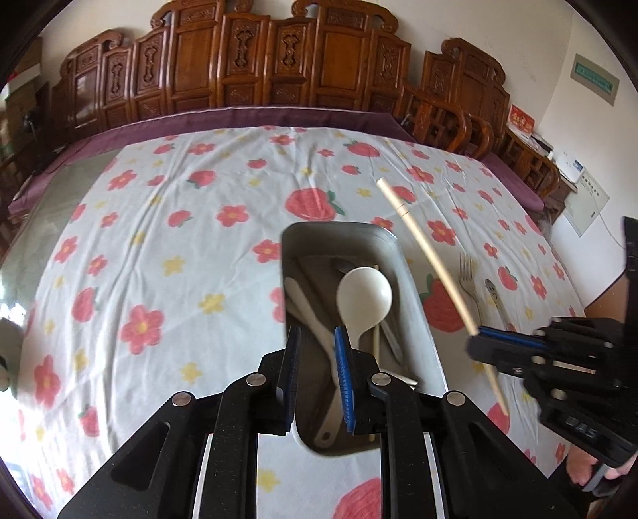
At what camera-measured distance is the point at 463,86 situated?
3.021 ft

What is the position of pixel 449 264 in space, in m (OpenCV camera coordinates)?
(0.190, -0.010, 0.319)

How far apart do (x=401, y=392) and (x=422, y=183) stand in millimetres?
474

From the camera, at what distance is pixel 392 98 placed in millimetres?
986

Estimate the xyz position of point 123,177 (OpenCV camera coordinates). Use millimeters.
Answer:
(-390, -188, 348)

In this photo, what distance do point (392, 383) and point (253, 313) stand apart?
0.185 m

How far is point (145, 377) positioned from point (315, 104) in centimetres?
122.3

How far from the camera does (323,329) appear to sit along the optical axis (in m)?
0.224

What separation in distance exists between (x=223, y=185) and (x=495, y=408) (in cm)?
48.8

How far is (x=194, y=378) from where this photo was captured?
18.8cm

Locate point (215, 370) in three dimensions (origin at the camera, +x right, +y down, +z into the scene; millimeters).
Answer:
(-94, 90, 197)

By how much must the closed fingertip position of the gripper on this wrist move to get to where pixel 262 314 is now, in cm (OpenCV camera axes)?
(-5.5, 0.8, 10.8)

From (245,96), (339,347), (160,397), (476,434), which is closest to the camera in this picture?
(476,434)

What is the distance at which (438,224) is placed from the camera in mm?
371

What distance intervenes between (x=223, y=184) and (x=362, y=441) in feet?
1.269

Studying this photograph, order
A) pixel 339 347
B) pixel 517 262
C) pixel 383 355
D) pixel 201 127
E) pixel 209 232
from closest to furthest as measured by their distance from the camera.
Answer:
pixel 339 347 < pixel 383 355 < pixel 209 232 < pixel 517 262 < pixel 201 127

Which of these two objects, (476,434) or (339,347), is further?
(339,347)

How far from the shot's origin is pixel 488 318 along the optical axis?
0.272 meters

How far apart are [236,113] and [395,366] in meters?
1.056

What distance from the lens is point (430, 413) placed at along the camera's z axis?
66mm

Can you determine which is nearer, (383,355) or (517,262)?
(383,355)

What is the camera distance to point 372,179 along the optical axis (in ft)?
1.361

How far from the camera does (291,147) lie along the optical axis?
1.481 ft

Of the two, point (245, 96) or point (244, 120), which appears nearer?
point (244, 120)

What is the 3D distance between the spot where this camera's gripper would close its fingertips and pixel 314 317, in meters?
0.098

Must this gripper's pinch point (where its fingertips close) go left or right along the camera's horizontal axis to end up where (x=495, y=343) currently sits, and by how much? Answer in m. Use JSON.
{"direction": "right", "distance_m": 0.106}

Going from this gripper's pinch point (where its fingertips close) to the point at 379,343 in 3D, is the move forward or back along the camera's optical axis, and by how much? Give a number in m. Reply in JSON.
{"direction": "forward", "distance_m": 0.099}
